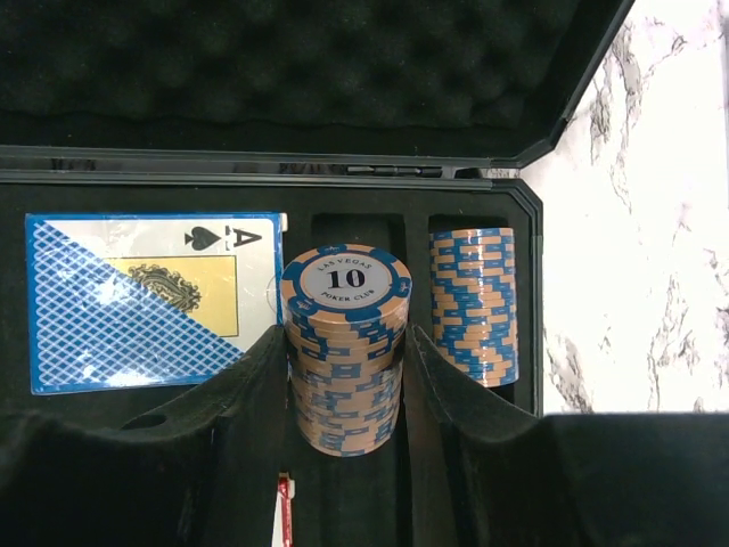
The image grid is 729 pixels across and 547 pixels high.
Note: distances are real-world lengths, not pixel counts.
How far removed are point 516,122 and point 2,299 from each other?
219 mm

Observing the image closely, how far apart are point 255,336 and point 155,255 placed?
0.048 m

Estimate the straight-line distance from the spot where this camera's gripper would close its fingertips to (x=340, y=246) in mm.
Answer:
30

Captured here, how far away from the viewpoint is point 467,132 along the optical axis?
20.3cm

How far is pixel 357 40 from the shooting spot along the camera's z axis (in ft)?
0.556

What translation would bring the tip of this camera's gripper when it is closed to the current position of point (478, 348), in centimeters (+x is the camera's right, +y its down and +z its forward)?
(5.2, 1.0, 3.8)

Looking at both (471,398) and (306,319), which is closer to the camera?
(471,398)

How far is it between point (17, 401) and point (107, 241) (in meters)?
0.067

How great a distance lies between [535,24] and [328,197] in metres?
0.107

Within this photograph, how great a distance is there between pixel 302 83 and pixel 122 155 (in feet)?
0.243

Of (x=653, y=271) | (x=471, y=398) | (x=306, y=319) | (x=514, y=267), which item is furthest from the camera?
(x=653, y=271)

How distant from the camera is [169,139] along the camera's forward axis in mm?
171

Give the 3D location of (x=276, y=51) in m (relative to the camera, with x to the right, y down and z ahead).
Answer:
(-0.034, -0.084, 0.166)

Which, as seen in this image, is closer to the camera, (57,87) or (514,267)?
(57,87)

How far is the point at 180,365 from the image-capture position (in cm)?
16.8

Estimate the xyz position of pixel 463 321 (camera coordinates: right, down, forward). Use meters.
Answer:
(0.040, 0.019, 0.188)

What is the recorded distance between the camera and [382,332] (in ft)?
0.411

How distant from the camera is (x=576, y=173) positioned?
0.897 ft

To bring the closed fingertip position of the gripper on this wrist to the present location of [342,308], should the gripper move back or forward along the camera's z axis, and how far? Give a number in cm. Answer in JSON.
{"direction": "back", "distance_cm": 2.4}

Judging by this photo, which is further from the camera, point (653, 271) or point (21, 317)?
point (653, 271)

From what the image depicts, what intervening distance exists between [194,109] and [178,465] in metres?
0.157

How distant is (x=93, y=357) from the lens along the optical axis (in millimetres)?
162

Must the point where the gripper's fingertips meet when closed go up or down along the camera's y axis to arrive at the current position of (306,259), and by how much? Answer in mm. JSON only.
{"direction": "up", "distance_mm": 25}

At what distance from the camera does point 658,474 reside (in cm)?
3.0

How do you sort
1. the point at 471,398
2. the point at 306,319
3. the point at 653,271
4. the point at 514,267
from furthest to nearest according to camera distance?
the point at 653,271
the point at 514,267
the point at 306,319
the point at 471,398

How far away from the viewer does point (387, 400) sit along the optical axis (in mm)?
146

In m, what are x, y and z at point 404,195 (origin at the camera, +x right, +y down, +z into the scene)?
(0.016, -0.036, 0.196)
